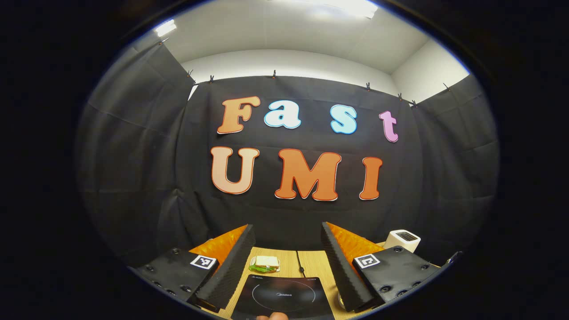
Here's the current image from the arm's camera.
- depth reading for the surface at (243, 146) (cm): 76.6
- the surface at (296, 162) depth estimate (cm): 73.5
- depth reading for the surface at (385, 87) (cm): 107.3
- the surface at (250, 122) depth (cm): 76.2
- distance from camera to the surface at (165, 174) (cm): 64.9
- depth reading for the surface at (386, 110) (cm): 72.5
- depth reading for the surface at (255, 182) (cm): 75.8
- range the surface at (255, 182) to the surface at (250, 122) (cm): 38.3
